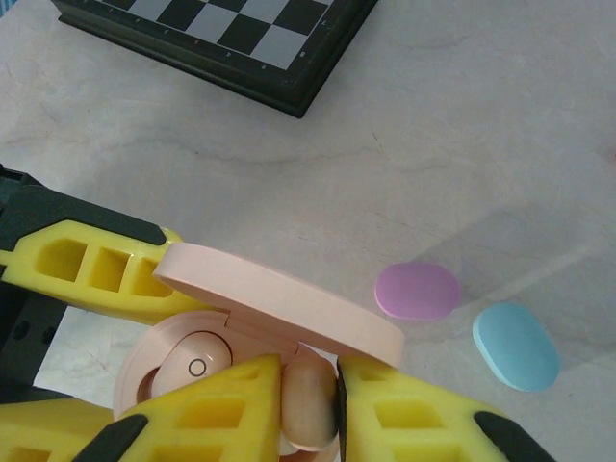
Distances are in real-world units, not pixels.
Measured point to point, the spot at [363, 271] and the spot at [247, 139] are one hundred seventy millimetres apart.
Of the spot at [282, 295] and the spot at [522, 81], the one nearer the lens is the spot at [282, 295].
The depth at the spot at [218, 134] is three hundred seventy-five millimetres.
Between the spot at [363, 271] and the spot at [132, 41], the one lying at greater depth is the spot at [132, 41].
